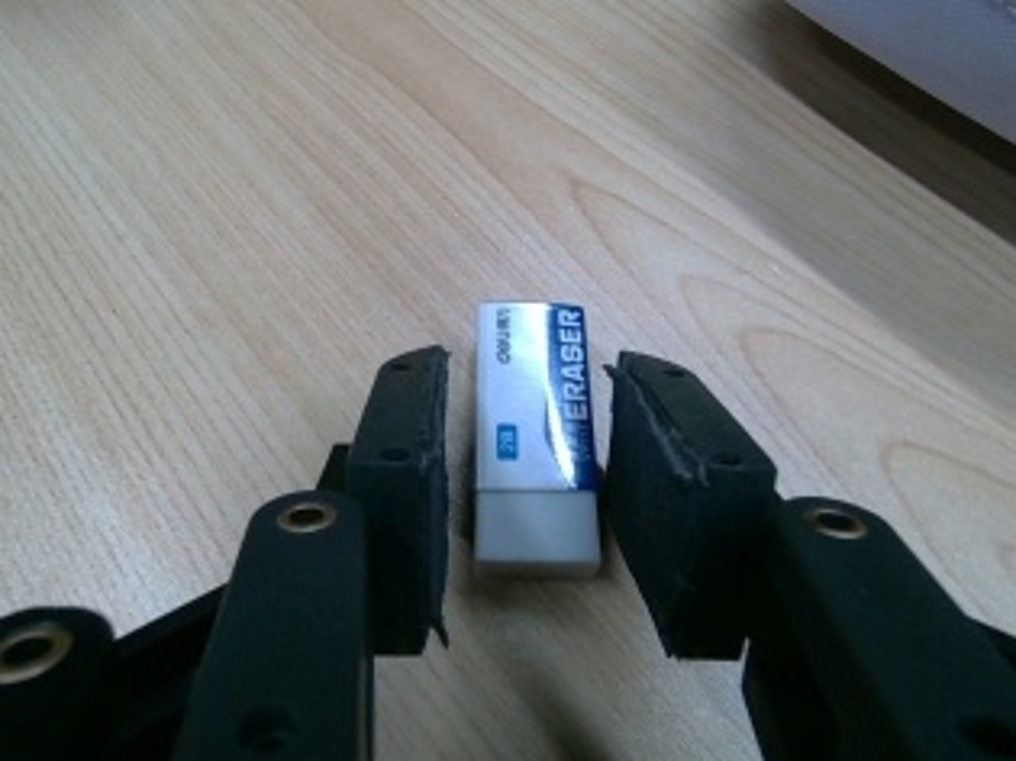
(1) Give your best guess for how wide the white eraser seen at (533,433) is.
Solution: 1.5 centimeters.
